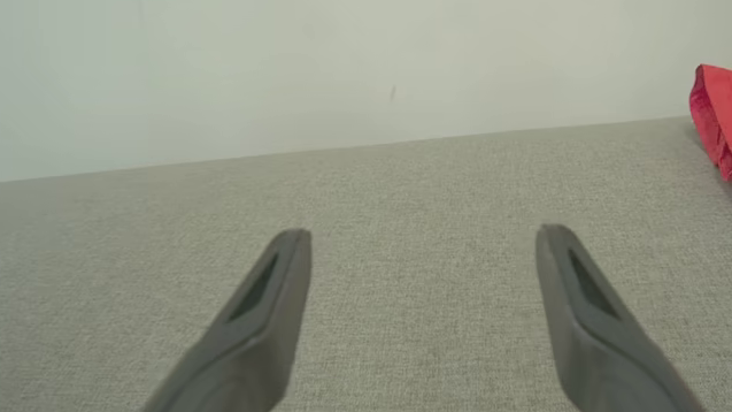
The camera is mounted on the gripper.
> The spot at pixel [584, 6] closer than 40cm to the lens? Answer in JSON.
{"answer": false}
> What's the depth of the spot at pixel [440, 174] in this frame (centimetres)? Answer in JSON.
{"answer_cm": 40.2}
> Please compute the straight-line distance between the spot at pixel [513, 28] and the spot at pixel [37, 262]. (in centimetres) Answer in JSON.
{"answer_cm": 47.3}
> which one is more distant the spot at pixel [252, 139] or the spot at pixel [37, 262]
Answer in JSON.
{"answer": "spot at pixel [252, 139]"}
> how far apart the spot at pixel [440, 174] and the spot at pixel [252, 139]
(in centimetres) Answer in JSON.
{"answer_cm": 37.2}
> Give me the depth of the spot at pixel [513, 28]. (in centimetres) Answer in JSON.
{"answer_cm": 59.0}
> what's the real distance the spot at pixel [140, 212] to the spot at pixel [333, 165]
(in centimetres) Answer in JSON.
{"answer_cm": 14.2}
